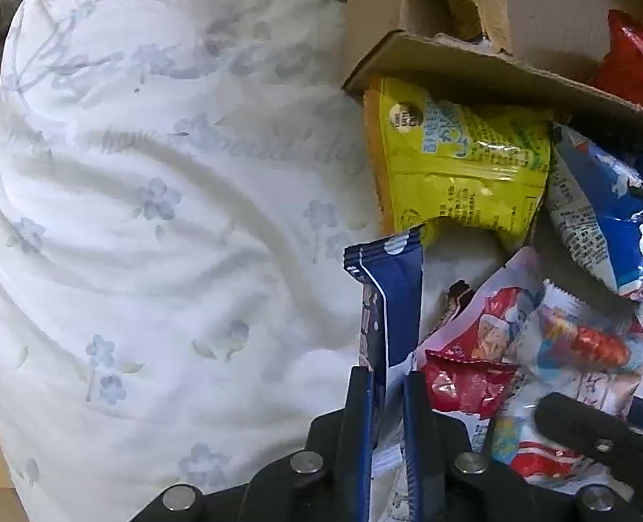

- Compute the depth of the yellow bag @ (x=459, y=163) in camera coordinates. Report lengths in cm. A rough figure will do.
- 16cm
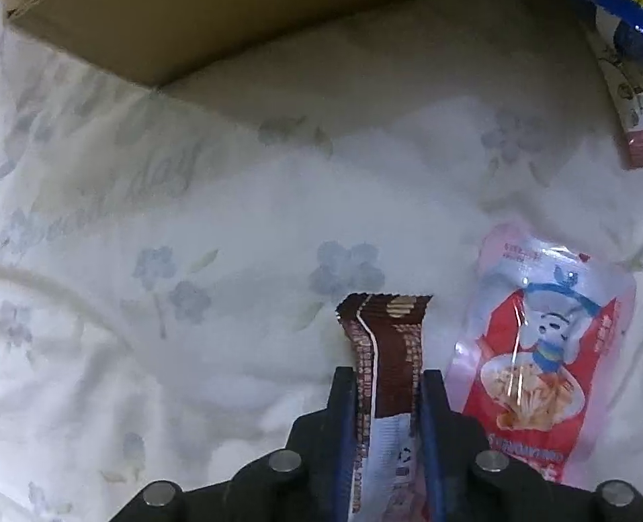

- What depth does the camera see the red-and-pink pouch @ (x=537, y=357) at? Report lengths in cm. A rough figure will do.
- 11cm
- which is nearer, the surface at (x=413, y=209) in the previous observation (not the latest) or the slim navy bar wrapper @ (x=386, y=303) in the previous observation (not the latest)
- The slim navy bar wrapper @ (x=386, y=303) in the previous observation (not the latest)
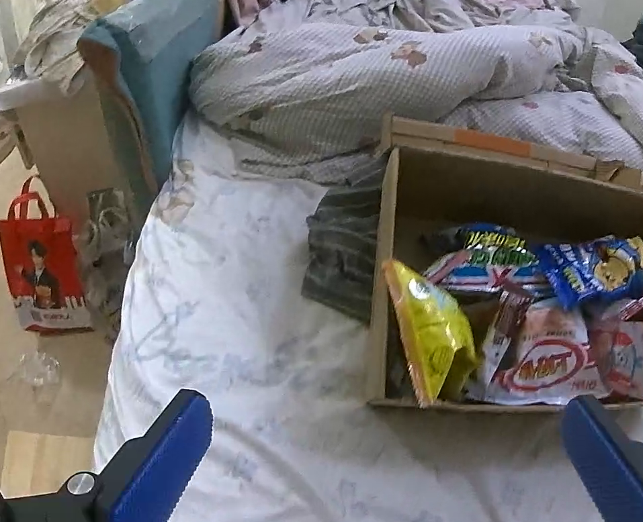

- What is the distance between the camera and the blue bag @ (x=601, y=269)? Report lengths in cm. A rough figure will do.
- 28cm
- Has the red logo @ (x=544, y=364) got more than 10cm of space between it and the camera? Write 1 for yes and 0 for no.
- 1
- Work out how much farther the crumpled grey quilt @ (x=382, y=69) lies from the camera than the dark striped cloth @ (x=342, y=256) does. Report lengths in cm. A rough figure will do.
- 9cm
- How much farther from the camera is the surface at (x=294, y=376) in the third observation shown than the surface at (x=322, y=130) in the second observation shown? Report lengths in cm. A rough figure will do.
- 20cm
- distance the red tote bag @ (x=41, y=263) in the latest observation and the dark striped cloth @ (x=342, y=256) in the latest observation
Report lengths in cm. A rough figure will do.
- 78cm
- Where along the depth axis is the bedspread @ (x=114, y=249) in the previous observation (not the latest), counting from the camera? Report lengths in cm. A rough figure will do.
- 14cm
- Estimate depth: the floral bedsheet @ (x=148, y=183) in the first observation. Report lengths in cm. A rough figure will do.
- 19cm
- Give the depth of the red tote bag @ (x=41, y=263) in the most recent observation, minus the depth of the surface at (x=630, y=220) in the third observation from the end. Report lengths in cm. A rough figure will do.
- 64cm
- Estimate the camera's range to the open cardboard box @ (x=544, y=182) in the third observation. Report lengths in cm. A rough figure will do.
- 30cm
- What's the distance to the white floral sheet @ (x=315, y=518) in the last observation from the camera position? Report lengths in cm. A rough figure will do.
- 25cm
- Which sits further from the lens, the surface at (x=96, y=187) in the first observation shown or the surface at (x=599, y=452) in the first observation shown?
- The surface at (x=96, y=187) in the first observation shown
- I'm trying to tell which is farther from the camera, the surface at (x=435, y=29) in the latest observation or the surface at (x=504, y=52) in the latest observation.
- The surface at (x=435, y=29) in the latest observation
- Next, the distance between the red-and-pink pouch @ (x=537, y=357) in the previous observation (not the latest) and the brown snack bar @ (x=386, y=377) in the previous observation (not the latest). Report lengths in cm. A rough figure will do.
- 5cm
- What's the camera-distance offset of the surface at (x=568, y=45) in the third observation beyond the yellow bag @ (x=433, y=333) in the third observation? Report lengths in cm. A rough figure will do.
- 40cm
